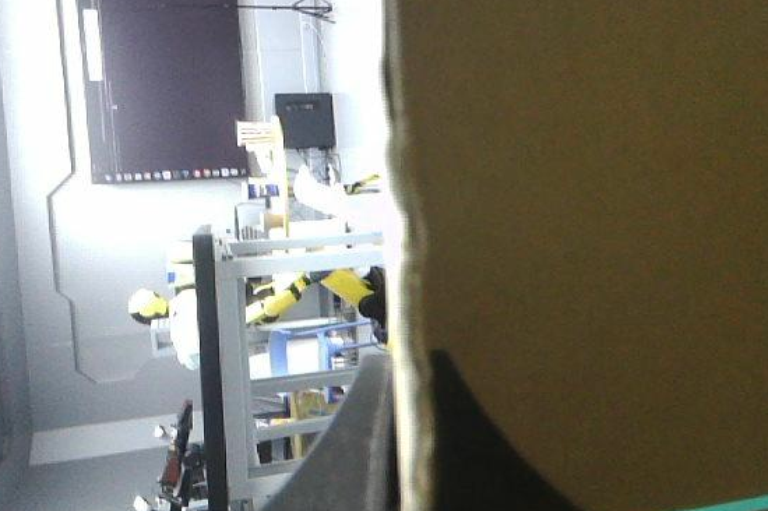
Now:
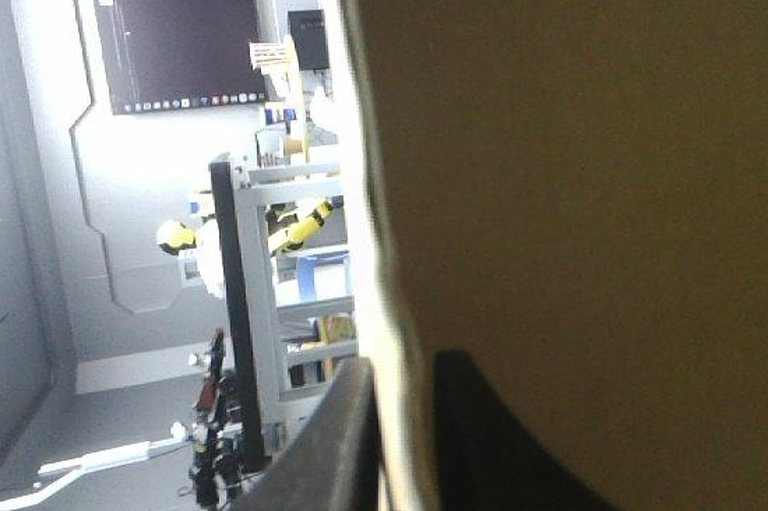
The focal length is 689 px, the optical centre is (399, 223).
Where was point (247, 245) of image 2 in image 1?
[225, 314]
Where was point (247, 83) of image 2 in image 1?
[231, 158]
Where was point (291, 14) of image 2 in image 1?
[278, 96]
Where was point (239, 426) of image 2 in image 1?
[204, 502]
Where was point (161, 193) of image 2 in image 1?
[135, 263]
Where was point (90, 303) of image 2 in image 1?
[52, 374]
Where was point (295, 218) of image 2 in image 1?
[271, 291]
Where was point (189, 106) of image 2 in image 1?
[170, 179]
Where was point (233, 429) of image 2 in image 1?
[198, 505]
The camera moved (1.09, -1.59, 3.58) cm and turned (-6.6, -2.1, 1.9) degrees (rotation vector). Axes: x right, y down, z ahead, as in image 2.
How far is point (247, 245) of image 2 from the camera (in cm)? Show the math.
In image 1: (225, 314)
Lens distortion: small
Without the rotation = (225, 314) rotated by (6.6, 2.1, -1.9) degrees = (255, 239)
Disparity in x = 255 - 247 = 8 px, too small to triangulate
Depth: about 177.4 cm
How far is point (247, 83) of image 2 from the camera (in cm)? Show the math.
In image 1: (231, 158)
Lens distortion: small
Without the rotation = (231, 158) rotated by (6.6, 2.1, -1.9) degrees = (252, 83)
Disparity in x = 252 - 247 = 5 px, too small to triangulate
Depth: about 531.1 cm
